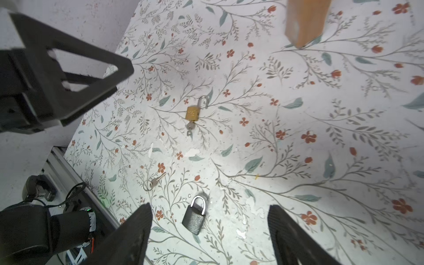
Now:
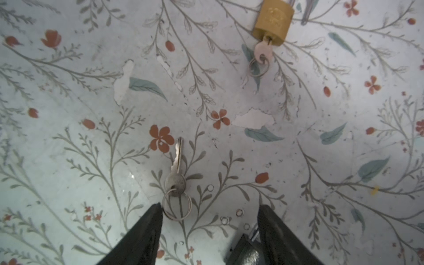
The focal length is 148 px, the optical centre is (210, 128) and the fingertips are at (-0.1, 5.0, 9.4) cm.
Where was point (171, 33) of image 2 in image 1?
[163, 129]
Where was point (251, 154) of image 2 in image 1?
[192, 167]
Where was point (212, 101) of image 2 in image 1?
[176, 149]
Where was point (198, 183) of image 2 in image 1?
[173, 184]
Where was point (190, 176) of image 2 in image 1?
[170, 181]
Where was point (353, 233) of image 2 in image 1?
[248, 204]
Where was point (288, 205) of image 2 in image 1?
[210, 190]
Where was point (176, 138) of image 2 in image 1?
[165, 166]
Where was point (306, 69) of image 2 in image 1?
[210, 125]
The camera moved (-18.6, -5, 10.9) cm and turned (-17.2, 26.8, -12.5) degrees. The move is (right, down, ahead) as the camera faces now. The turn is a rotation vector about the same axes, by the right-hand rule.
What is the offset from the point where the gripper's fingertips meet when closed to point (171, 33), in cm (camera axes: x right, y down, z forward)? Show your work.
Match in image 1: (163, 129)
Lens distortion: small
Without the rotation = (163, 129) rotated by (17.2, -26.8, 12.5) degrees = (65, 50)
Disparity in x = 65 - 171 = -106 px
Pixels from centre = 65 - 210 = -145 px
Depth = (focal length * move right - pixels from centre * move ahead) / disparity = (148 * (-18.6) - (-145) * 10.9) / (-106) = (-2752.8 - (-1580.5)) / (-106) = -1172.3 / (-106) = 11.1 cm
Right of the camera ≈ -3.0 cm
Down from the camera ≈ -6.7 cm
Offset = (right, down, depth) - fingertips = (-3.0, -6.7, 11.1) - (-0.1, 5.0, 9.4) = (-2.9, -11.7, 1.7) cm
Between the fingers? no
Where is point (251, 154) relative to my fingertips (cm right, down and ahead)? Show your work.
Match in image 1: (192, 167)
Lens distortion: small
Without the rotation = (192, 167) rotated by (17.2, -26.8, 12.5) degrees = (108, 110)
Disparity in x = 108 - 251 = -143 px
Pixels from centre = 108 - 210 = -102 px
Depth = (focal length * move right - pixels from centre * move ahead) / disparity = (148 * (-18.6) - (-102) * 10.9) / (-143) = (-2752.8 - (-1111.8)) / (-143) = -1641 / (-143) = 11.5 cm
Right of the camera ≈ 3.1 cm
Down from the camera ≈ 1.8 cm
Offset = (right, down, depth) - fingertips = (3.1, 1.8, 11.5) - (-0.1, 5.0, 9.4) = (3.2, -3.2, 2.1) cm
Between the fingers? no
